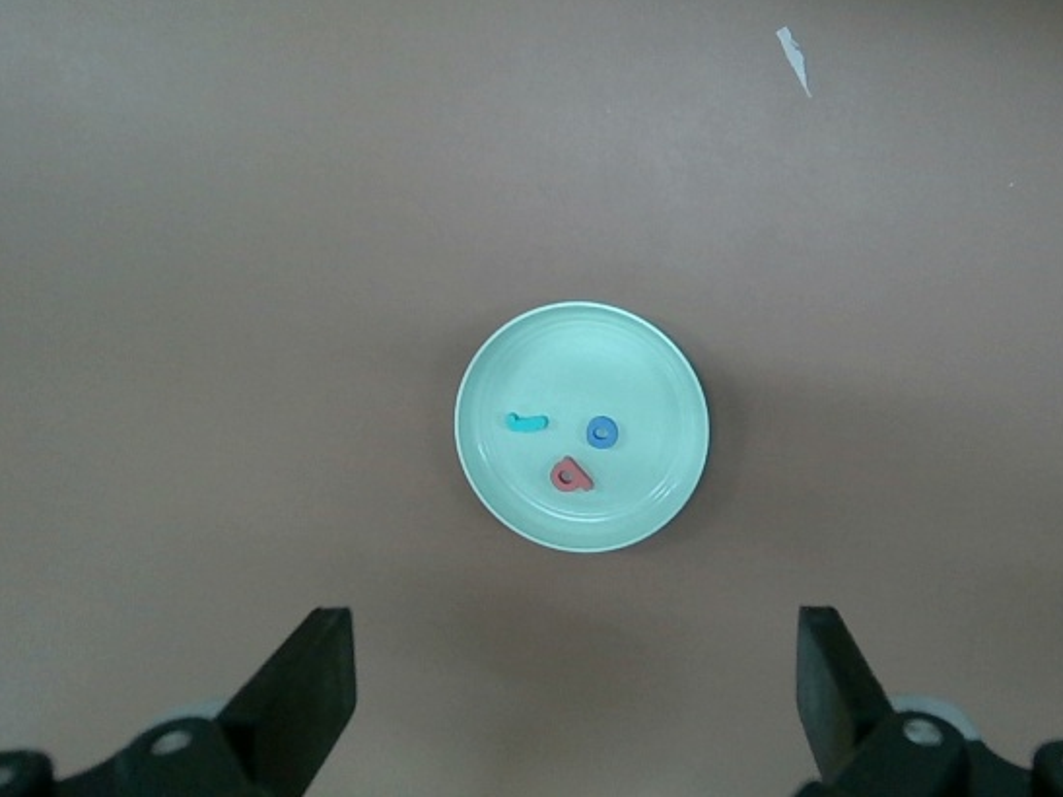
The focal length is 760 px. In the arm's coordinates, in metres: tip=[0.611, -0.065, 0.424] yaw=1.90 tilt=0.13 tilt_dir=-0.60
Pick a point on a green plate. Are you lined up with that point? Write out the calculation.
Green plate: pixel (570, 364)
Spot straight below the gripper: (668, 328)
Gap right in the image ≈ -0.077 m
Gap up in the image ≈ -0.028 m
Image right, in the arm's axes = (cos(yaw), sin(yaw)) = (cos(1.90), sin(1.90)) = (-0.323, 0.946)
Image up, in the arm's axes = (-sin(yaw), cos(yaw)) = (-0.946, -0.323)
Move = gap right * image right + gap up * image up = -0.077 * (-0.323, 0.946) + (-0.028) * (-0.946, -0.323) = (0.051, -0.064) m
Goal = tip + move = (0.611, -0.065) + (0.051, -0.064) = (0.662, -0.129) m
Distance to move = sqrt(0.051^2 + (-0.064)^2) = 0.082 m
Lined up (within 0.02 m)? 0.082 >= 0.02, so no
